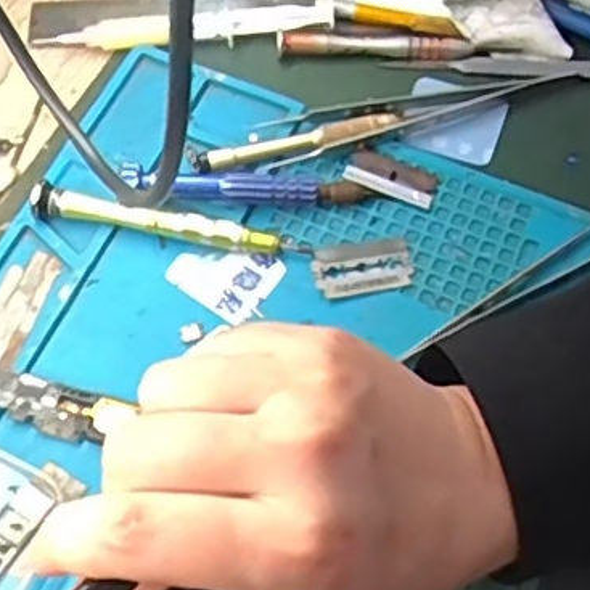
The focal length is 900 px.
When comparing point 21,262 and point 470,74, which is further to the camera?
point 470,74

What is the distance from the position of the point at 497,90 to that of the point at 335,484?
25.0 centimetres

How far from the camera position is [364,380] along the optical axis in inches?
9.91

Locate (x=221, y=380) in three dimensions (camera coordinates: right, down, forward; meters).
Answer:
(-0.020, 0.023, 0.249)

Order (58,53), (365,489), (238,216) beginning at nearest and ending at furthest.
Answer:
(365,489)
(238,216)
(58,53)

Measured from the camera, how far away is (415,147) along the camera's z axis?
40.3 cm

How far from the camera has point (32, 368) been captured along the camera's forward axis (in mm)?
359

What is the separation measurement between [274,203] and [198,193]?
3.3 cm

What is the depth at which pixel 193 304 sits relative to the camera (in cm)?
37.1

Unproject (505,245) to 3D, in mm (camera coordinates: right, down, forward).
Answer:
(91, -22, 382)

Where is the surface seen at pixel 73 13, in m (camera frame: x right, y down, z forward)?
(-0.110, -0.140, 0.441)

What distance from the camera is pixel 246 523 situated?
0.225 metres

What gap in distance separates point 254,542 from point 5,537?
5.84 inches

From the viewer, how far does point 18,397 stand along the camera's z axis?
1.153ft

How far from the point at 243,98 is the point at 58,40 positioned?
0.094 m

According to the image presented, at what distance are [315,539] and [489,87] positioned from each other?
264 millimetres

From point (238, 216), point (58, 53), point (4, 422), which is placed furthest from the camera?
point (58, 53)

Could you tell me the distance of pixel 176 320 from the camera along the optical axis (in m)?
0.369

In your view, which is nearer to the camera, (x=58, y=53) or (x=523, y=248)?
(x=523, y=248)

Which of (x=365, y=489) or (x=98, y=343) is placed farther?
(x=98, y=343)

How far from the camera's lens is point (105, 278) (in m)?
0.377

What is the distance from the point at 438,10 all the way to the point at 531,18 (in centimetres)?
4.4

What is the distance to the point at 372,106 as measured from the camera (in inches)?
15.89
